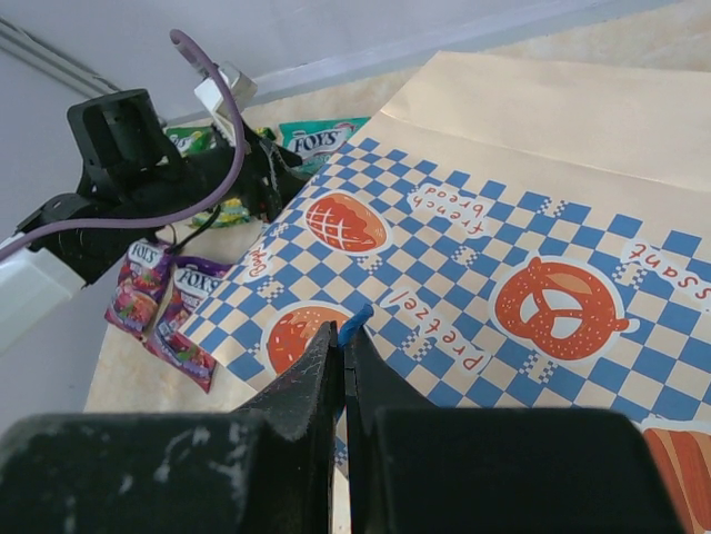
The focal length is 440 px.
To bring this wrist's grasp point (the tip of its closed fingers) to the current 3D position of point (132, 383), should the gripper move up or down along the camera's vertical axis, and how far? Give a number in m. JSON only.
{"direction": "down", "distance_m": 0.153}

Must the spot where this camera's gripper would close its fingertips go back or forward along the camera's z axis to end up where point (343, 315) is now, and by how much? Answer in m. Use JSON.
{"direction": "forward", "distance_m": 0.050}

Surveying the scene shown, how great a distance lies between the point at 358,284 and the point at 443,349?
0.170ft

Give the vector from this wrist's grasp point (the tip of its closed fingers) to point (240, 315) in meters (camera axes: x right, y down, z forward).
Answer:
(-0.051, 0.001, 0.058)

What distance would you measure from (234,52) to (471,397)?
2.090 ft

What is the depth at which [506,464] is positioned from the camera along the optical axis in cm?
3.1

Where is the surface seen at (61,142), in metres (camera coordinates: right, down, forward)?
(-0.503, -0.219, 0.737)

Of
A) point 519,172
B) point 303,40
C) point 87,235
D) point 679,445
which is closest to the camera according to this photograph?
point 679,445

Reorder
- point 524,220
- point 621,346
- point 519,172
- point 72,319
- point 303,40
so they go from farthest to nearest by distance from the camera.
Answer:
point 72,319
point 303,40
point 519,172
point 524,220
point 621,346

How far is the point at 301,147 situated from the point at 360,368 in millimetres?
504

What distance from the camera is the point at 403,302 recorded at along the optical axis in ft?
0.655

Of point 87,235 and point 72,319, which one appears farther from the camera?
point 72,319

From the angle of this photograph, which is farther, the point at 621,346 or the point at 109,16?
the point at 109,16

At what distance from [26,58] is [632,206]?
86.7 centimetres

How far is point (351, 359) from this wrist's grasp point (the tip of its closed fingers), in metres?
0.042

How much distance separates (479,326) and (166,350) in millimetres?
523

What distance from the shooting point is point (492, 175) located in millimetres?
246

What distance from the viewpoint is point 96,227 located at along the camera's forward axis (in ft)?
1.186

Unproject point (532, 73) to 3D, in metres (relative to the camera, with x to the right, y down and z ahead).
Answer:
(0.112, -0.124, 0.273)

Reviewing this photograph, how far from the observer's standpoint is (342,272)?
21.6 centimetres

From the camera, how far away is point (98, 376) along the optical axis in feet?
2.377

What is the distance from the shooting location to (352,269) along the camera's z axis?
21.6cm

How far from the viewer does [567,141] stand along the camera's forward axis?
24.4cm

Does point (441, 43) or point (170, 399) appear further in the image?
point (170, 399)

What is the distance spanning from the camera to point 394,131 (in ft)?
0.974

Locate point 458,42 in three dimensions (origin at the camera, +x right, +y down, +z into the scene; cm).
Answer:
(12.0, -26.5, 50.3)

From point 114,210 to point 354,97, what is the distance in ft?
1.089
